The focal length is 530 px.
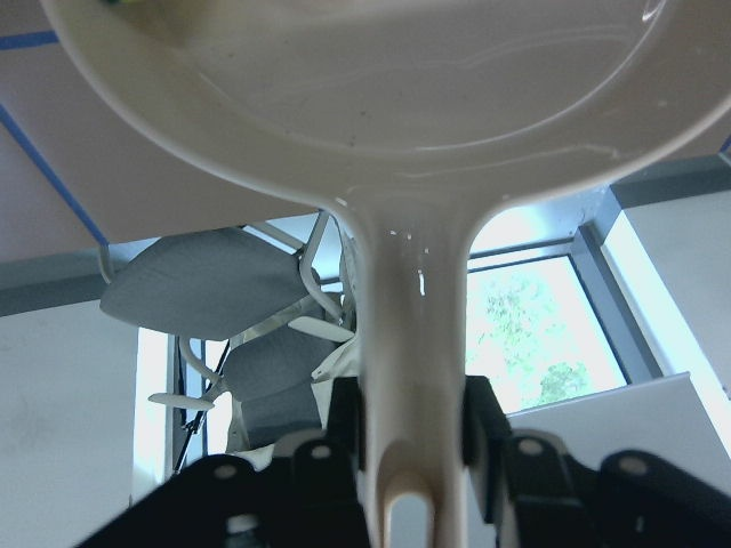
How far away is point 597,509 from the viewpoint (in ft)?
0.31

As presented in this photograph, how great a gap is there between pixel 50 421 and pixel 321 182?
1946 millimetres

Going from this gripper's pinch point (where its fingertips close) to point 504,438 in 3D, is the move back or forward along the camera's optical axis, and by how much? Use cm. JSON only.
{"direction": "back", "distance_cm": 4.3}

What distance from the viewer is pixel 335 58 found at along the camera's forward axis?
189 mm

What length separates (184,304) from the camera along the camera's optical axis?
136.2 centimetres

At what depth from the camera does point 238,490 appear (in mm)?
100

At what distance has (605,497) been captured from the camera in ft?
0.33

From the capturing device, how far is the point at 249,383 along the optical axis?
152.7 centimetres

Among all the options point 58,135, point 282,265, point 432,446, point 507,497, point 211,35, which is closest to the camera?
point 507,497

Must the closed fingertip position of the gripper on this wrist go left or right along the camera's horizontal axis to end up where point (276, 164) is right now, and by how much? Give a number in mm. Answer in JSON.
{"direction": "left", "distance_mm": 42}

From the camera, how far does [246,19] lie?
18.4cm

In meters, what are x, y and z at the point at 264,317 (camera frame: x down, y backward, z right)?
(0.126, -1.481, -0.306)

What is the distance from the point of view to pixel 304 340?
1.53 metres

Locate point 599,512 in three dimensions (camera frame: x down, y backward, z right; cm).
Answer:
(4.2, -9.4, 4.0)

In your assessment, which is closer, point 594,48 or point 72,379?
point 594,48

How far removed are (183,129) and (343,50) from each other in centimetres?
6.7

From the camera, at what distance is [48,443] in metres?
1.69

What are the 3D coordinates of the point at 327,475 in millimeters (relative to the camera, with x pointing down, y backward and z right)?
(38, -99, -9)

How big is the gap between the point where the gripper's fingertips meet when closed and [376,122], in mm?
99

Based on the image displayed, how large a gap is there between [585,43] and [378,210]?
102 mm

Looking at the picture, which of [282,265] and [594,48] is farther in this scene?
[282,265]

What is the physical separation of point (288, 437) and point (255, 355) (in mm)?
1487

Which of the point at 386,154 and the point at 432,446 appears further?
the point at 386,154

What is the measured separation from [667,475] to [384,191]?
9.8 cm

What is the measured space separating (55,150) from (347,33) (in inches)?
14.91

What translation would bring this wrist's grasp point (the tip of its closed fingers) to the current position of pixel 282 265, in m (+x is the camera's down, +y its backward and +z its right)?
(-0.056, -1.140, -0.236)

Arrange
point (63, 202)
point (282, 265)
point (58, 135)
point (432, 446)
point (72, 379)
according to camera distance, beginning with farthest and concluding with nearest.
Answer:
point (72, 379) > point (282, 265) > point (63, 202) > point (58, 135) > point (432, 446)
